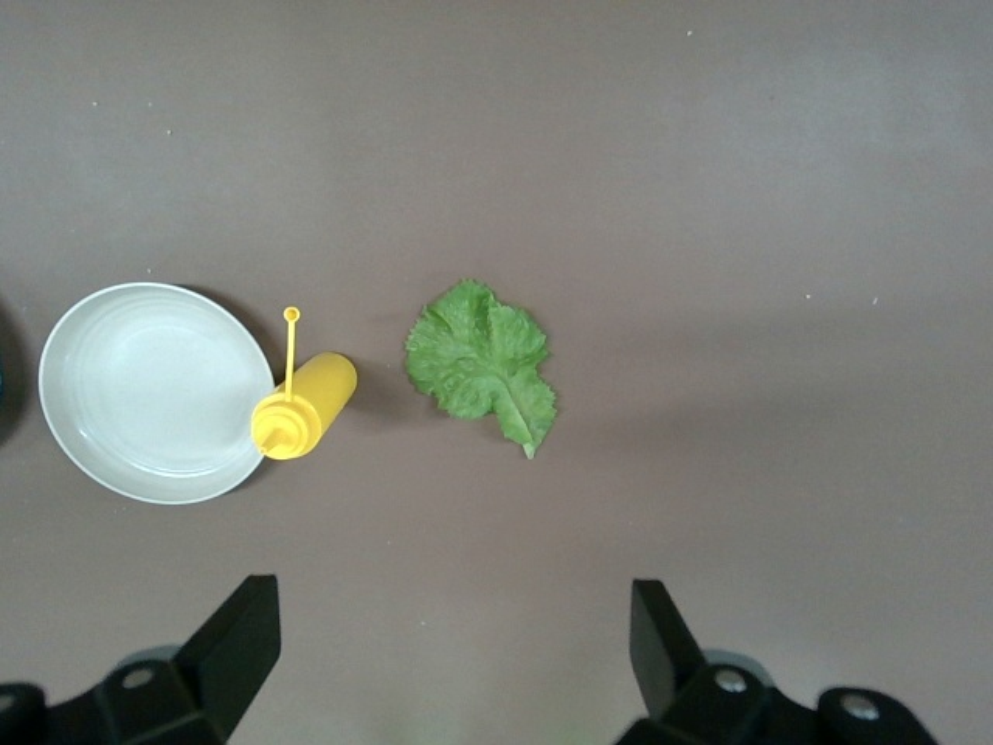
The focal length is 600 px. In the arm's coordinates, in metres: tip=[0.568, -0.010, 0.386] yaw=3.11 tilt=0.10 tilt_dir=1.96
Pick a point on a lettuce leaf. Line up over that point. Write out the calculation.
Lettuce leaf: at (477, 349)
Where the gripper would land: (465, 353)
Gap right in the image ≈ 0.010 m
Gap up in the image ≈ 0.003 m
Image right, in the arm's axes = (cos(yaw), sin(yaw)) = (cos(3.11), sin(3.11)) = (-1.000, 0.032)
Image up, in the arm's axes = (-sin(yaw), cos(yaw)) = (-0.032, -1.000)
Move = gap right × image right + gap up × image up = 0.010 × (-1.000, 0.032) + 0.003 × (-0.032, -1.000) = (-0.010, -0.003) m
Target = tip + move = (0.568, -0.010) + (-0.010, -0.003) = (0.558, -0.013) m
Distance to move = √((-0.010)² + (-0.003)²) = 0.010 m
Lined up before moving (within 0.02 m)? 0.010 < 0.02, so yes
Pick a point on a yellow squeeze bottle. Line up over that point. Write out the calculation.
Yellow squeeze bottle: at (290, 419)
Where the gripper would land: (465, 353)
Gap right in the image ≈ -0.115 m
Gap up in the image ≈ -0.017 m
Image right, in the arm's axes = (cos(yaw), sin(yaw)) = (cos(3.11), sin(3.11)) = (-1.000, 0.032)
Image up, in the arm's axes = (-sin(yaw), cos(yaw)) = (-0.032, -1.000)
Move = gap right × image right + gap up × image up = -0.115 × (-1.000, 0.032) + (-0.017) × (-0.032, -1.000) = (0.116, 0.013) m
Target = tip + move = (0.568, -0.010) + (0.116, 0.013) = (0.684, 0.003) m
Distance to move = √(0.116² + 0.013²) = 0.117 m
Lined up before moving (within 0.02 m)? 0.117 ≥ 0.02, so no
